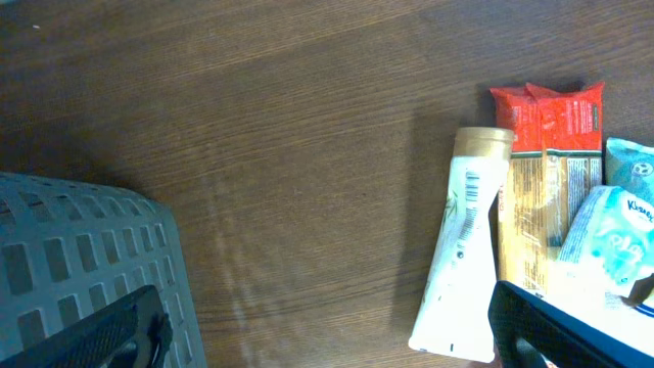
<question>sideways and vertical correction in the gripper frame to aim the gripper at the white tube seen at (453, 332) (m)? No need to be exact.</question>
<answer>It's 0.12 m right and 0.19 m down in the gripper's frame.</answer>
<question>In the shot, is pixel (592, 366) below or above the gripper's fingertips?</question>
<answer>Pixel (592, 366) appears below the gripper's fingertips in the shot.</answer>
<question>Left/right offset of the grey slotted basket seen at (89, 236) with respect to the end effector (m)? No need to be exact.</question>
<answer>0.16 m left.</answer>
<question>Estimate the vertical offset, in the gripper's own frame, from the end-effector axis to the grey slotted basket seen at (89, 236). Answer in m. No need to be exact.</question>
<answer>It's 0.06 m down.</answer>
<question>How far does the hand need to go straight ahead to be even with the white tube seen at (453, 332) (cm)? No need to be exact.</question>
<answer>It's 15 cm.</answer>
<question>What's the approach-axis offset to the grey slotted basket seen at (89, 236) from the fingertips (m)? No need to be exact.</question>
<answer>About 0.11 m.</answer>
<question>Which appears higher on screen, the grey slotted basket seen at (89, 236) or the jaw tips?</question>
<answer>The grey slotted basket seen at (89, 236) is higher in the camera image.</answer>
